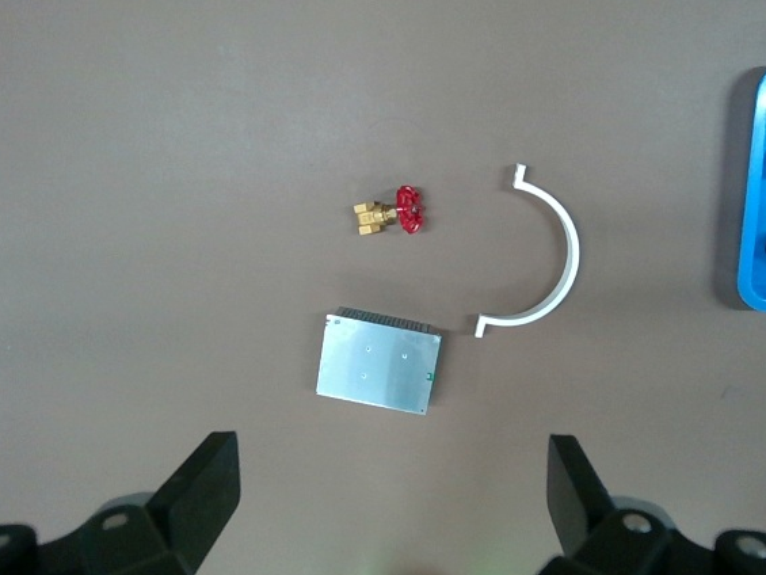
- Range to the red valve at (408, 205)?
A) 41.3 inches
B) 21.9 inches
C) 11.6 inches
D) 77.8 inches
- B
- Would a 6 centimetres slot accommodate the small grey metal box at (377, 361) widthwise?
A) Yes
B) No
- B
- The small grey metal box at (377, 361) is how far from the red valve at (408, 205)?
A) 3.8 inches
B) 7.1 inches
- B
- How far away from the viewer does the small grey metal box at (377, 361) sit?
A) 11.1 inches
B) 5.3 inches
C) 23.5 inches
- C
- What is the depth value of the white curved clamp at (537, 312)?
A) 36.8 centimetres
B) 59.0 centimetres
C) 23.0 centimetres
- B
